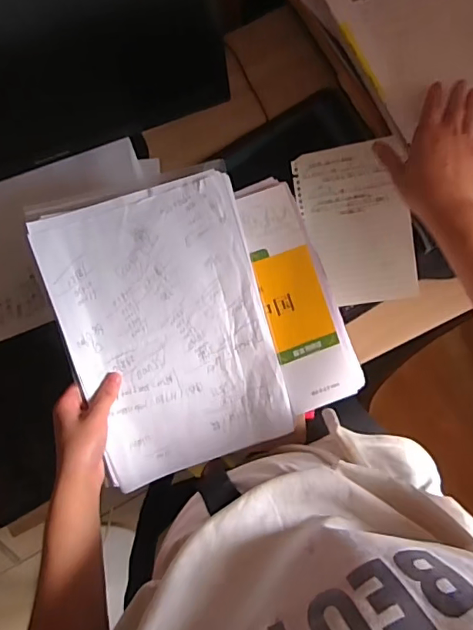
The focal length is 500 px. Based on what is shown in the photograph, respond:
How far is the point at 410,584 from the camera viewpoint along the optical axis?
0.853ft

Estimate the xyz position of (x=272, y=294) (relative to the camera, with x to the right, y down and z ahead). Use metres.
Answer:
(0.041, -0.023, 0.570)

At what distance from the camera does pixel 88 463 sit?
1.583 ft

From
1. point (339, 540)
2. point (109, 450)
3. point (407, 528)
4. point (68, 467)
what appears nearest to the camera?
point (339, 540)

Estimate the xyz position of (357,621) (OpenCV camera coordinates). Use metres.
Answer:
(0.061, 0.155, 0.252)

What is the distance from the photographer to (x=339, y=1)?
0.57 metres

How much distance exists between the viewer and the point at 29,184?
67.1 centimetres

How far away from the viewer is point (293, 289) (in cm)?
57.4

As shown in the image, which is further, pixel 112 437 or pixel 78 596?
pixel 112 437

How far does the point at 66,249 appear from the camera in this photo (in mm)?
537

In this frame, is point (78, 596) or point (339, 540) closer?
point (339, 540)

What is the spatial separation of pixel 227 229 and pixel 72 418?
25.8cm

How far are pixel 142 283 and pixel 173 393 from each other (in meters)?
0.13

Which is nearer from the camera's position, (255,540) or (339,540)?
(339,540)

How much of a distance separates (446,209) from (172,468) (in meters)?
0.39

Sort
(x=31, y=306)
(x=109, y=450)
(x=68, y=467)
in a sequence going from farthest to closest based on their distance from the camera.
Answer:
(x=31, y=306)
(x=109, y=450)
(x=68, y=467)

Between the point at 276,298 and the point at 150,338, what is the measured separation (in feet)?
0.49

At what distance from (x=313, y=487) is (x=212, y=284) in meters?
0.24

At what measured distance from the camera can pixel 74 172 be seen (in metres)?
0.67

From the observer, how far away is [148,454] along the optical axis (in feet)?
1.81

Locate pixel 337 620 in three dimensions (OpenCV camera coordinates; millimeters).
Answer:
(53, 159, 259)

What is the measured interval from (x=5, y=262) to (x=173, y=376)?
297 millimetres

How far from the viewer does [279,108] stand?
27.53 inches
